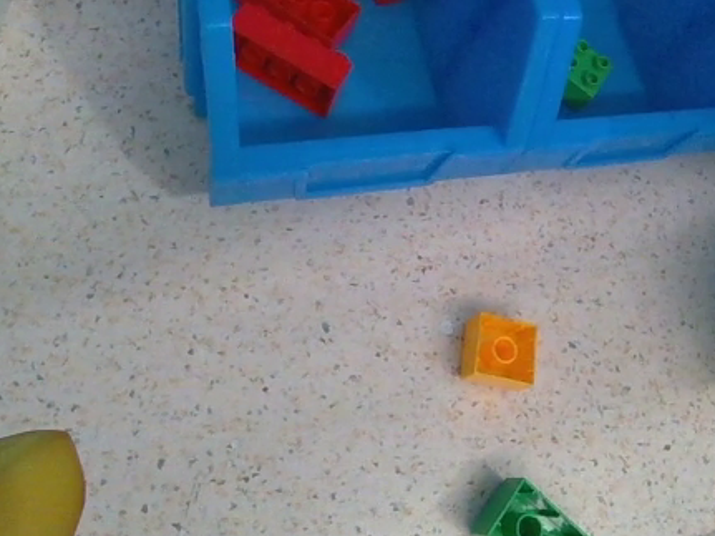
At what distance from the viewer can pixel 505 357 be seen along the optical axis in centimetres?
32.0

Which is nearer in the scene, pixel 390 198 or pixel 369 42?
pixel 390 198

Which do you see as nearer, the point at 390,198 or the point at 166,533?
the point at 166,533

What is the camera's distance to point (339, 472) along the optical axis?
30.4 cm

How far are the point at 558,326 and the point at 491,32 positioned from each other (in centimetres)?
16.0

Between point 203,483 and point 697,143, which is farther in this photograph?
point 697,143

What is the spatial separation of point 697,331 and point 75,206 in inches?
13.62

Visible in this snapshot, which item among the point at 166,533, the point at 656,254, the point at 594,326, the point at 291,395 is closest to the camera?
the point at 166,533

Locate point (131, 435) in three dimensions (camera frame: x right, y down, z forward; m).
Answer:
(-0.098, 0.072, 0.288)

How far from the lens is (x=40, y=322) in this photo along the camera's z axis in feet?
0.96

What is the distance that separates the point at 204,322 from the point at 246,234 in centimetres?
4.8

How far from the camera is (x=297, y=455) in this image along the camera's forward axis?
0.30m

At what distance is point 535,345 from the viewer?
0.32m

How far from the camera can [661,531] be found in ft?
1.08

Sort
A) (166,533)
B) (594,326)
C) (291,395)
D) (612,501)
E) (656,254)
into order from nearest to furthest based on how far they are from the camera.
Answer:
(166,533) < (291,395) < (612,501) < (594,326) < (656,254)

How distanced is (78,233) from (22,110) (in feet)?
0.23

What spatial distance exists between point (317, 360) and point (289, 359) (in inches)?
0.54

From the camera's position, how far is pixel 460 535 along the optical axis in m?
0.31

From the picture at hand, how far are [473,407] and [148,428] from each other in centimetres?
15.4

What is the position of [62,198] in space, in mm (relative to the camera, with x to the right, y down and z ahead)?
(-140, -33, 311)

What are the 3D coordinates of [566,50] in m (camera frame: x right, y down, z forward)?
(0.094, -0.098, 0.281)

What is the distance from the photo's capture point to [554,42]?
0.28m

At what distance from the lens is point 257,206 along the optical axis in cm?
33.2
